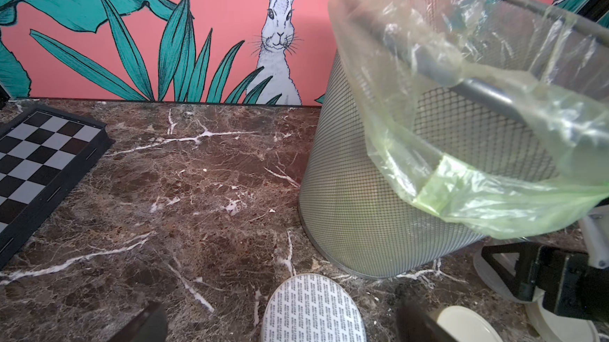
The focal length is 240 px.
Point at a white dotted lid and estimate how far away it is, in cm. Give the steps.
Location: (313, 334)
Endpoints: (261, 334), (365, 334)
Size in pixels = 365 − 261 = 104 px
Real size ≈ 8.3 cm
Distance = focal length × real size / size in pixels = 240 × 8.3 / 104 = 19.2 cm
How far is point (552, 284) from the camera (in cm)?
26.0
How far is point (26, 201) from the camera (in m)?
0.29
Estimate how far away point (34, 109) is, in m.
0.38
